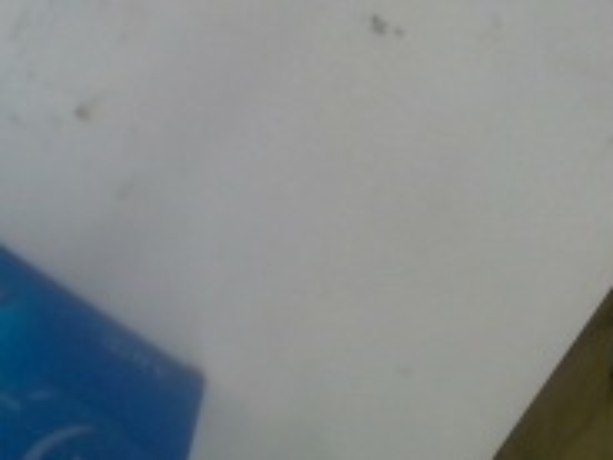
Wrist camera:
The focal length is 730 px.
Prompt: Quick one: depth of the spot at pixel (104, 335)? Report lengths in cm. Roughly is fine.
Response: roughly 32 cm

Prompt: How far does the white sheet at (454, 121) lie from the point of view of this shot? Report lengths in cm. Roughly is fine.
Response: roughly 35 cm

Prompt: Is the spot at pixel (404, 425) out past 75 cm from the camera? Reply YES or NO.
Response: NO

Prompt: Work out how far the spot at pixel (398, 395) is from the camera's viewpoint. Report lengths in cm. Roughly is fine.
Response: roughly 36 cm

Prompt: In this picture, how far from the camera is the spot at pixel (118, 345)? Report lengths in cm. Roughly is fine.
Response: roughly 32 cm

